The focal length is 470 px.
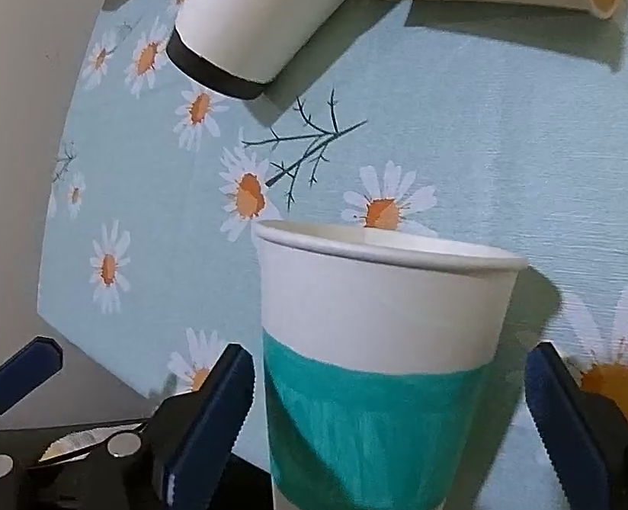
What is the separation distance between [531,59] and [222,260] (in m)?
0.17

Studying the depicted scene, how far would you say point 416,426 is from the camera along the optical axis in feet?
0.33

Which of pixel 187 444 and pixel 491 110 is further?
pixel 491 110

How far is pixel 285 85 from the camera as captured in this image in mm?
216

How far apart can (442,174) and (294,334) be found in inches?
3.47

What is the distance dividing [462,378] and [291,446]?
4.7 centimetres

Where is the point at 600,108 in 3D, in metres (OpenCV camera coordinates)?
(0.091, -0.047, 0.125)

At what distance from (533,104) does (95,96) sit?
36.8 centimetres

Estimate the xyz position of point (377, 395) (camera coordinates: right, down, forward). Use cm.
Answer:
(1.3, 3.0, 9.7)

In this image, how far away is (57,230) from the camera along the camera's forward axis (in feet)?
1.27

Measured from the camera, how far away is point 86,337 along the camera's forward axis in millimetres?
328

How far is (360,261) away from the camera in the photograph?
0.09 meters

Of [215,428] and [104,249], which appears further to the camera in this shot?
[104,249]

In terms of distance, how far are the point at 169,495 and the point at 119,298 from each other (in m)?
0.25

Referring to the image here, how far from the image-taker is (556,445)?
8.4 centimetres

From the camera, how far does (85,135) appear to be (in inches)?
14.64

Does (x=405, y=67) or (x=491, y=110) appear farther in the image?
(x=405, y=67)

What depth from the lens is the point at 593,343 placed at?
0.12 metres

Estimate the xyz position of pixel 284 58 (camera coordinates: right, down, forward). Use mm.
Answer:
(-15, -88, 198)

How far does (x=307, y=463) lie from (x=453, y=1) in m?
0.17

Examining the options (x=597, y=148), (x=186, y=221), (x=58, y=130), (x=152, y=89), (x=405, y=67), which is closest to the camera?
(x=597, y=148)

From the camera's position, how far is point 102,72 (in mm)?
372

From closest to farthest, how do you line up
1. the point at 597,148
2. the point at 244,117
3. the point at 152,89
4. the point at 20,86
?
the point at 597,148 < the point at 244,117 < the point at 152,89 < the point at 20,86
